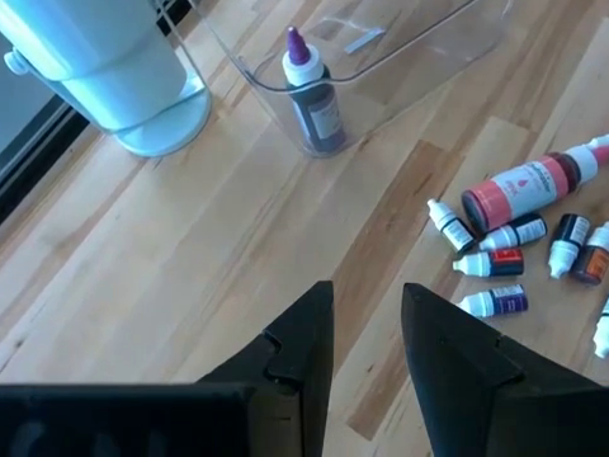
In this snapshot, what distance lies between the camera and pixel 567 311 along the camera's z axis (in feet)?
0.915

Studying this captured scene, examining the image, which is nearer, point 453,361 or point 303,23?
point 453,361

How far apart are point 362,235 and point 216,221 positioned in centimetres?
13.3

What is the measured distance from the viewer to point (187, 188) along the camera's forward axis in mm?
399

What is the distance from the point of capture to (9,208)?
43.5cm

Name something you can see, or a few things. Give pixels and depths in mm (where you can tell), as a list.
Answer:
- clear bowl (359, 51)
- purple-tipped bottle (310, 94): 308 mm

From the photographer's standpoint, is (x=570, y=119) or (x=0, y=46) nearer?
(x=570, y=119)

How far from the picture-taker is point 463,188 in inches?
13.13

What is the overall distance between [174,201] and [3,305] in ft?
0.595

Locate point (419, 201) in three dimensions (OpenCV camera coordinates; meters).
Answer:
(0.097, -0.023, 0.339)

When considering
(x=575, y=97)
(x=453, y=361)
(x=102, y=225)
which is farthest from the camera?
(x=102, y=225)

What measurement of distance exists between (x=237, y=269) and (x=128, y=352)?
0.363ft

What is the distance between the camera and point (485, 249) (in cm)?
30.0

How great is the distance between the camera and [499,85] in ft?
1.191

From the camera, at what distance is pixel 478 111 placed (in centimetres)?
35.8

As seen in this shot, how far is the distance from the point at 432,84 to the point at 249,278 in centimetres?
24.6

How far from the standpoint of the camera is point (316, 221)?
353 millimetres

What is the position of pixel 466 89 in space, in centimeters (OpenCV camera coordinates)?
(15.0, -12.9, 36.9)
